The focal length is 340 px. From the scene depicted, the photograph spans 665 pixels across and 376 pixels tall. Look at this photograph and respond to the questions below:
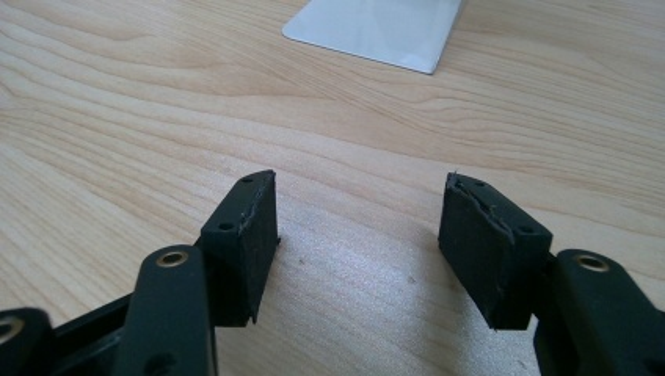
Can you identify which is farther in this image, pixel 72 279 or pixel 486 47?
pixel 486 47

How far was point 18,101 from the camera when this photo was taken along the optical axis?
147mm

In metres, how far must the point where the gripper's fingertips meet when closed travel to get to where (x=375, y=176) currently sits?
0.021

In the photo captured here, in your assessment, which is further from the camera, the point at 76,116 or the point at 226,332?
the point at 76,116

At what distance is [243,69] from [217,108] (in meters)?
0.029

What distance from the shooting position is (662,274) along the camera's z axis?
106mm

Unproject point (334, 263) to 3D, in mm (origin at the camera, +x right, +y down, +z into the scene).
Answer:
(1, 23, 106)

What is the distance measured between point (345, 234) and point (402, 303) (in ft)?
0.091

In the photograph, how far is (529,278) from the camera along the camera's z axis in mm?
70

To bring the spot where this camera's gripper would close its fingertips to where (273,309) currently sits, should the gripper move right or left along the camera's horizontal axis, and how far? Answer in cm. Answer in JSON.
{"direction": "left", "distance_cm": 2.5}

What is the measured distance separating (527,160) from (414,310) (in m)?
0.079

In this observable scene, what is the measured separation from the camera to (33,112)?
143 mm

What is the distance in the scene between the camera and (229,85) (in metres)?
0.156

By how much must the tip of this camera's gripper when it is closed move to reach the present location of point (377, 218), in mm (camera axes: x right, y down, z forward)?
(7, 2, 4)

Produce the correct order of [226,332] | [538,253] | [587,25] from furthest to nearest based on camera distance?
1. [587,25]
2. [226,332]
3. [538,253]

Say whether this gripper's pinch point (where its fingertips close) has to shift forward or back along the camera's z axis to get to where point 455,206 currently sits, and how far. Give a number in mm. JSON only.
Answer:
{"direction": "back", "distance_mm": 24}

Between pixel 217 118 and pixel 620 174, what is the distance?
16.2 cm

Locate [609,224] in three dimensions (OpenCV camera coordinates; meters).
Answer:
(0.096, 0.012, 0.116)

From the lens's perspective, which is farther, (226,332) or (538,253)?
(226,332)

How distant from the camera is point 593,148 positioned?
138 millimetres

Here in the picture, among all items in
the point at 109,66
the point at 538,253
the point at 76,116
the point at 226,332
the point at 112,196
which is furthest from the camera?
the point at 109,66

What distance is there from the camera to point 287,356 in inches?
3.55

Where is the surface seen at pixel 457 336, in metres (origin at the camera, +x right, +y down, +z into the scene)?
(0.035, 0.041, 0.094)

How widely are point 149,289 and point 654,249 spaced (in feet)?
0.484

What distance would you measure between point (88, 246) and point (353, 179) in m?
0.090

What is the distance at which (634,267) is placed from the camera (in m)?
0.108

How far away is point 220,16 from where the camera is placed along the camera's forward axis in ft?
0.630
